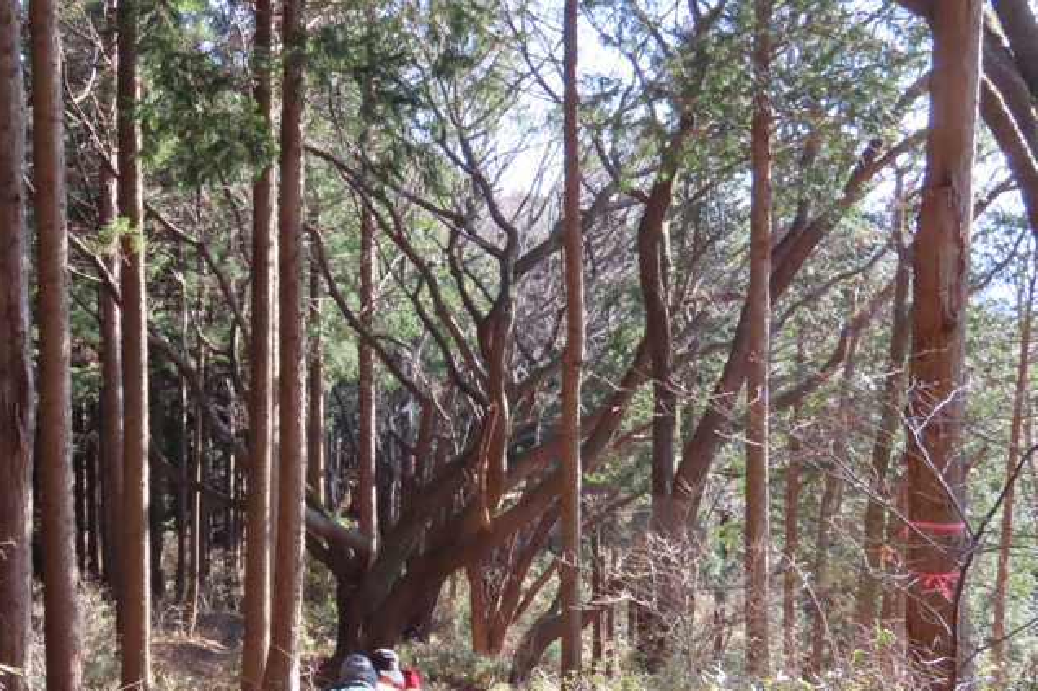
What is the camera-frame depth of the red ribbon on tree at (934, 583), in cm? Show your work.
Opposite edges: (909, 576), (959, 576)
Real size across the line of sight: about 28.6 cm
Size in the image = 959 - 909 = 50 px
Focal length: about 1090 px
Distance = focal length * real size / size in the image = 1090 * 28.6 / 50 = 623.5 cm
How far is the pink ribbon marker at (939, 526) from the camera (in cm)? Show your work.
Opposite edges: (906, 524), (966, 527)
Real size across the line of sight: about 31.1 cm
Size in the image = sqrt((966 - 906)^2 + (527 - 524)^2) = 60 px
Distance = focal length * real size / size in the image = 1090 * 31.1 / 60 = 565.0 cm
